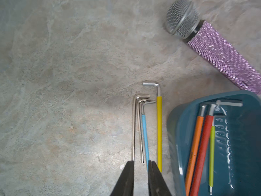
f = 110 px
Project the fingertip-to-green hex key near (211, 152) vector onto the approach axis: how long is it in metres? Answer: 0.098m.
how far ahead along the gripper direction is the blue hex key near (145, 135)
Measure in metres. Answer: 0.095m.
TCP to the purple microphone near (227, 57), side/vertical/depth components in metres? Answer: Right 0.157m, up 0.062m, forward 0.154m.
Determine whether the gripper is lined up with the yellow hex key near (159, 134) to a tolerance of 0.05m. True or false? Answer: False.
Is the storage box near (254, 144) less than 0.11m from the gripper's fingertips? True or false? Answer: False.
